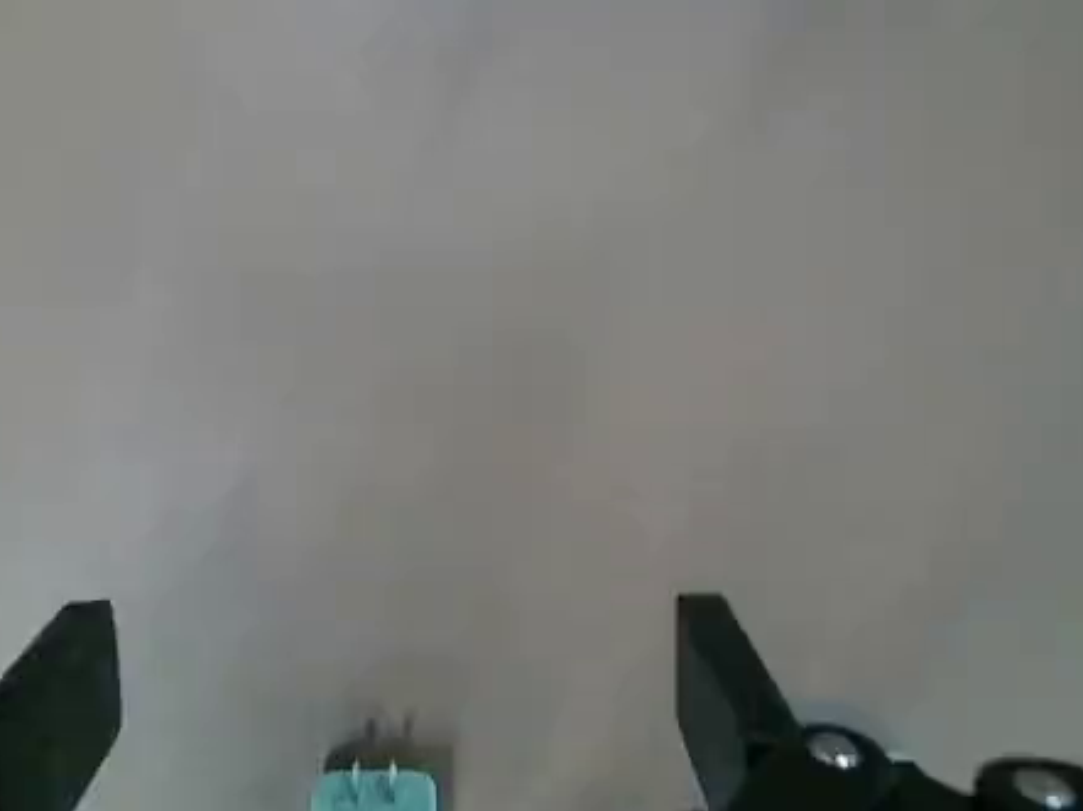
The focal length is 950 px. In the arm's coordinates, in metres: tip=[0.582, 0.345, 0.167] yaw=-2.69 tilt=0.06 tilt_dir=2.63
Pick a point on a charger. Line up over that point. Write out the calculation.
Charger: at (383, 807)
Going straight down, the gripper lands at: (414, 356)
Offset right in the image ~ -0.014 m
Offset up in the image ~ -0.154 m
Image right, in the arm's axes = (cos(yaw), sin(yaw)) = (cos(-2.69), sin(-2.69)) = (-0.900, -0.436)
Image up, in the arm's axes = (-sin(yaw), cos(yaw)) = (0.436, -0.900)
Move = offset right * image right + offset up * image up = -0.014 * (-0.900, -0.436) + (-0.154) * (0.436, -0.900) = (-0.055, 0.145) m
New position = tip + move = (0.582, 0.345) + (-0.055, 0.145) = (0.527, 0.490) m
Length of the move = sqrt((-0.055)**2 + 0.145**2) = 0.155 m
Lined up to begin with (within 0.02 m)? 0.155 >= 0.02, so no
